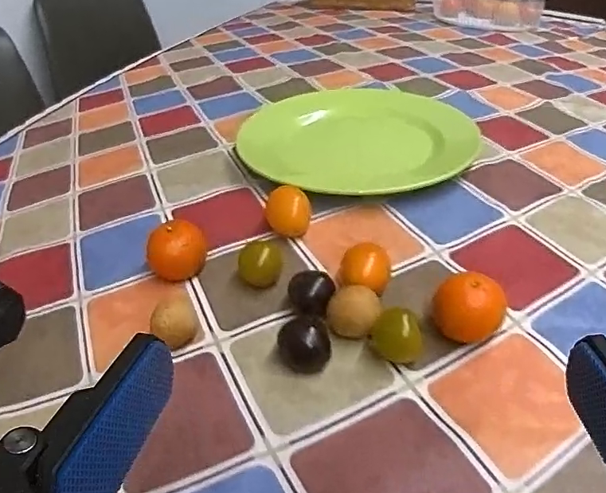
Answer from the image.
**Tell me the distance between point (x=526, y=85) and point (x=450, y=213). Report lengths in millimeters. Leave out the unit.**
348

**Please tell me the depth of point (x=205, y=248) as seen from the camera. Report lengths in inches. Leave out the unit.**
12.4

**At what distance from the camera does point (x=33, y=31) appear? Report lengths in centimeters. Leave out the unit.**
102.4

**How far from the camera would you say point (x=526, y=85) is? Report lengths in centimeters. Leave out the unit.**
57.8

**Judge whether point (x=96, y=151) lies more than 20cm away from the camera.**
Yep.

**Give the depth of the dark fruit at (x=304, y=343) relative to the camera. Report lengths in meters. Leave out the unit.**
0.242

